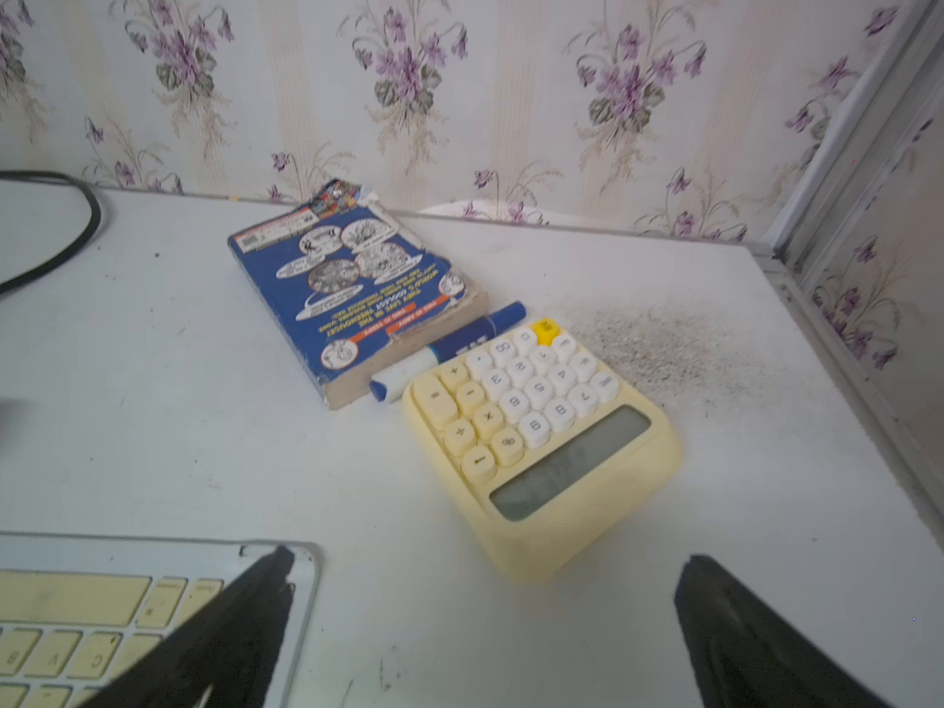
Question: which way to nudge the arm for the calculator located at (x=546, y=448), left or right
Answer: right

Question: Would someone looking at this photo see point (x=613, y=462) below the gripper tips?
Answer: no

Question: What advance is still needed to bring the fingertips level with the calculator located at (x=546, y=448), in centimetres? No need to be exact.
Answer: 11

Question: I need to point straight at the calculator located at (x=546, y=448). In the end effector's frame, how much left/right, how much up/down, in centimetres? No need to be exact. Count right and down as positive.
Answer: (4, 6)

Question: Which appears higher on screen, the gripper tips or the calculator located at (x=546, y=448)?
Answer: the calculator located at (x=546, y=448)

